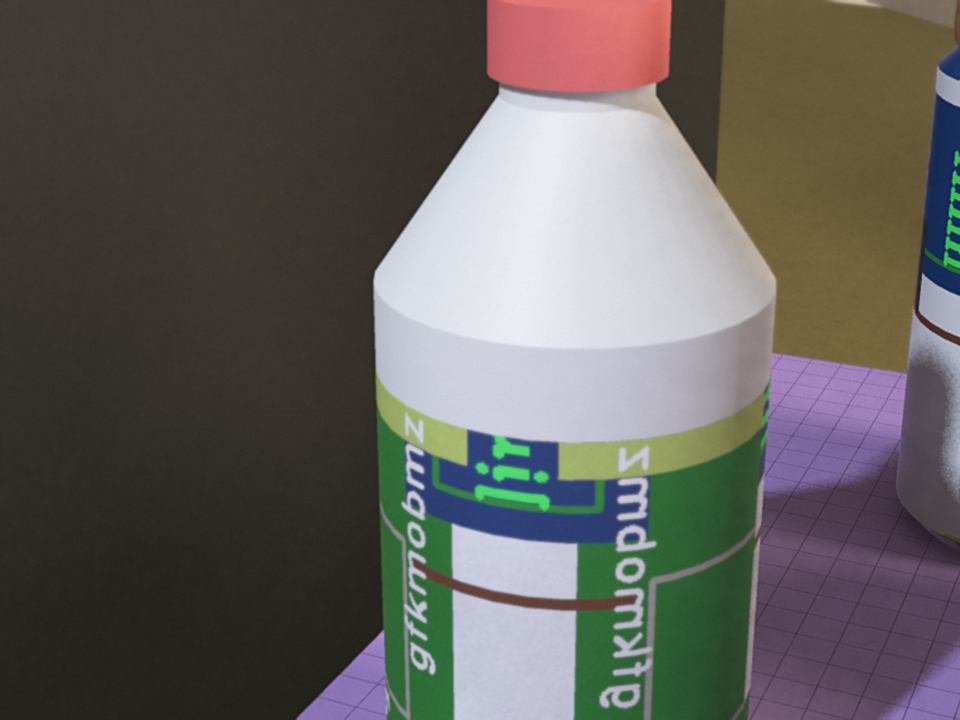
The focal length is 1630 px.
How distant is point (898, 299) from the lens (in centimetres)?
260.8

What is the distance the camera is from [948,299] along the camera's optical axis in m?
0.400

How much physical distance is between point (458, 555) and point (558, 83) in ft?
0.260

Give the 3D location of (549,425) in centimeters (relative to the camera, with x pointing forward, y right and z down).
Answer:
(25.8, 1.1, 1.0)

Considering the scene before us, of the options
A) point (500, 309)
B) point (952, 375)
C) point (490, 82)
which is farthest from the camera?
point (490, 82)

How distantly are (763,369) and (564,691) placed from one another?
0.209ft

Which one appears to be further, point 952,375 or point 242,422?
point 242,422

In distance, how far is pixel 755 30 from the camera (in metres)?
4.763

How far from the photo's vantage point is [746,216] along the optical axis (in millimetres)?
3034

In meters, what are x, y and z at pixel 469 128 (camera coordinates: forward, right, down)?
(0.780, -0.005, -0.111)

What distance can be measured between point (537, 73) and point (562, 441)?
0.191ft

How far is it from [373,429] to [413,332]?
516mm

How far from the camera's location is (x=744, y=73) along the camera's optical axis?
4.209 meters

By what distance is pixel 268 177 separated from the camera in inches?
27.02

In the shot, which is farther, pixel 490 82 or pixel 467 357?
pixel 490 82

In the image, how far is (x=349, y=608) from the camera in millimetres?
797

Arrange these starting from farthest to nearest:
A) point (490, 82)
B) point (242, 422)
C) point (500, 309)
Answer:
point (490, 82)
point (242, 422)
point (500, 309)

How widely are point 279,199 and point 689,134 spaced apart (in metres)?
0.320

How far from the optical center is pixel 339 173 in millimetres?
719

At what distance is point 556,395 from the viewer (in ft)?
0.838

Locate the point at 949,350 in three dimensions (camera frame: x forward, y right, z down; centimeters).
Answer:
(40.3, 11.6, -0.2)

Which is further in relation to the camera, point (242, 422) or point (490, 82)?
point (490, 82)

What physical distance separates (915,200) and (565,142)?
2995 millimetres
